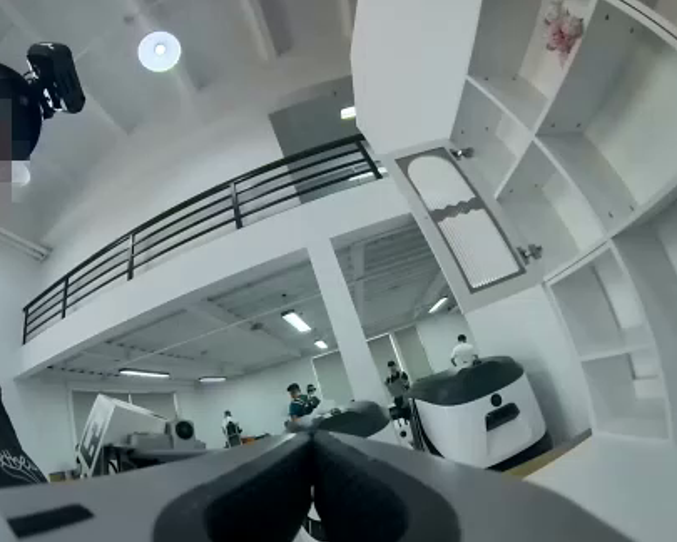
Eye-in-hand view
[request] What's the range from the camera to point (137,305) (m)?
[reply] 2.222m
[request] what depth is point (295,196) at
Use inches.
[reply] 108.6in
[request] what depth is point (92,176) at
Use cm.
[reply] 352.2cm
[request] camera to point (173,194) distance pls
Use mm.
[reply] 3107mm
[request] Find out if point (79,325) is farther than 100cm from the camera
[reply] yes
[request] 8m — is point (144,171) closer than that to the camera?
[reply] yes
